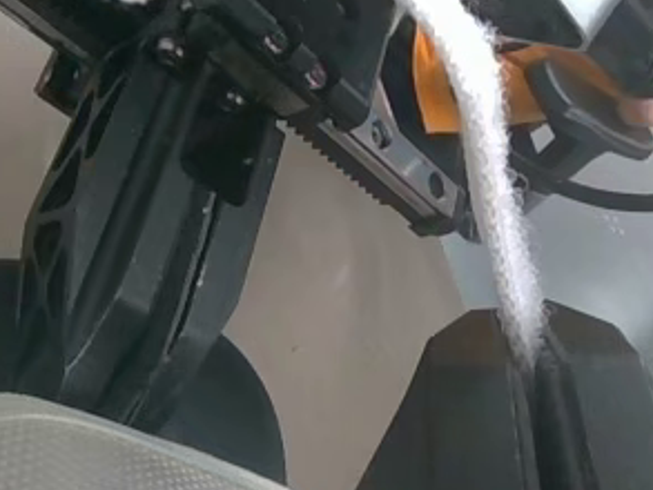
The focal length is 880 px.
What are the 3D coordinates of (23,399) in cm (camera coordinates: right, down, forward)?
(-4.1, 2.1, 12.5)

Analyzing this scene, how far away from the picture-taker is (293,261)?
25.3cm

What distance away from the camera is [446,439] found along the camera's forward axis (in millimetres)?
66

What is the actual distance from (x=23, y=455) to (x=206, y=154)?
0.059 m

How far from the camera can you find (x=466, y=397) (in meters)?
0.070

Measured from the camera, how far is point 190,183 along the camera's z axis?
0.151 m

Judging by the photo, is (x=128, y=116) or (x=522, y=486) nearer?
(x=522, y=486)

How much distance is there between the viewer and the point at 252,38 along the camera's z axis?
0.147 meters

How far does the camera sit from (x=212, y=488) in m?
0.133

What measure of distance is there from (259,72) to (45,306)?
5.2 centimetres

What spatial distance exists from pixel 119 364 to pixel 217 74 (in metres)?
0.052

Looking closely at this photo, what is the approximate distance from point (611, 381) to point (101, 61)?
12.1cm

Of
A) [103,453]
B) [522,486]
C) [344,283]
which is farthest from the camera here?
[344,283]

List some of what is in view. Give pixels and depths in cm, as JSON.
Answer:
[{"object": "strap", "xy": [482, 148], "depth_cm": 8.3}]

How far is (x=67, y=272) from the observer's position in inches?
5.44

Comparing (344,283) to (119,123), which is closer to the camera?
(119,123)

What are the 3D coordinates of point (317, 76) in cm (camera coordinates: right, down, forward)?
(-0.1, -2.9, 15.5)

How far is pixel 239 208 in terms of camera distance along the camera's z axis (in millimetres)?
156
